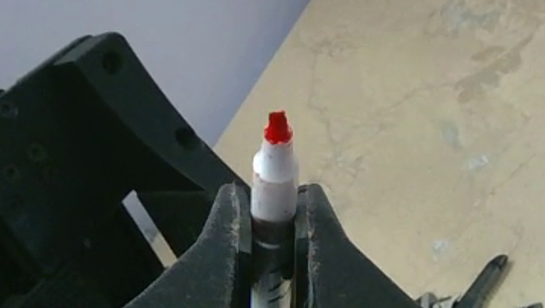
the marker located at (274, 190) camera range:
11.5 centimetres
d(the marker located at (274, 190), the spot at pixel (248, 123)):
61.1 centimetres
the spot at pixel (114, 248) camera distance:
20.3 centimetres
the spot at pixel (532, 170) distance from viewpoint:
44.9 centimetres
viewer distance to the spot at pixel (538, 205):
43.3 centimetres
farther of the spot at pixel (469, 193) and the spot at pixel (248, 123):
the spot at pixel (248, 123)
